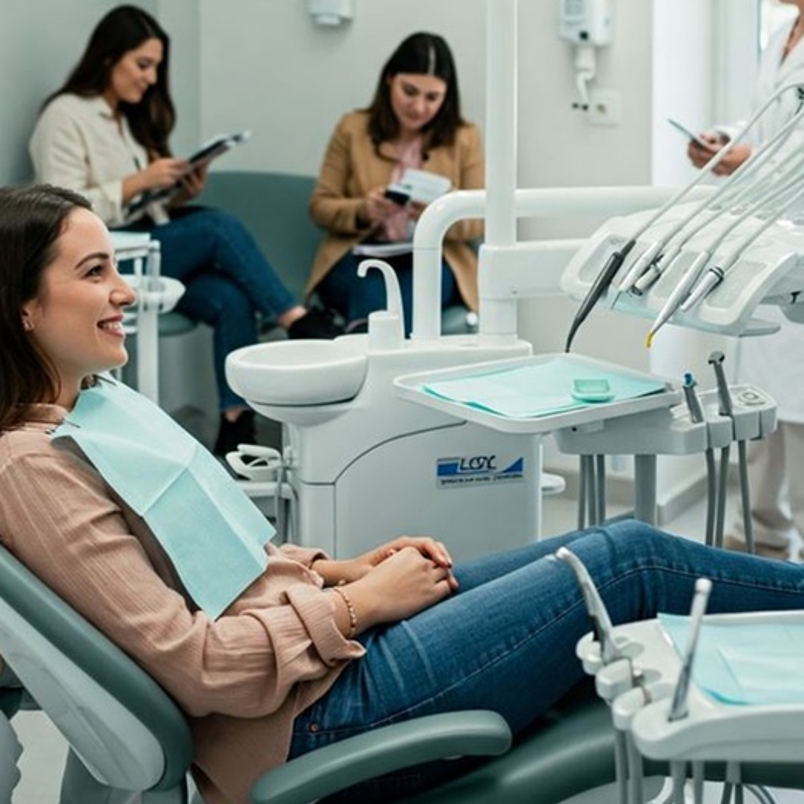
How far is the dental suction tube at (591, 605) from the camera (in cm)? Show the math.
Endpoints: (564, 547), (615, 660)
True size: about 10.8 cm
Size in pixels = sqrt((615 - 564)^2 + (660 - 547)^2) = 124 px
Focal length: about 1700 px
Distance = focal length * true size / size in pixels = 1700 * 10.8 / 124 = 148.1 cm
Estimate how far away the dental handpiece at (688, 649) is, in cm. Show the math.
Endpoints: (705, 578), (676, 720)
True size: about 11.9 cm
Size in pixels = sqrt((705 - 676)^2 + (720 - 578)^2) = 145 px
Distance = focal length * true size / size in pixels = 1700 * 11.9 / 145 = 139.5 cm
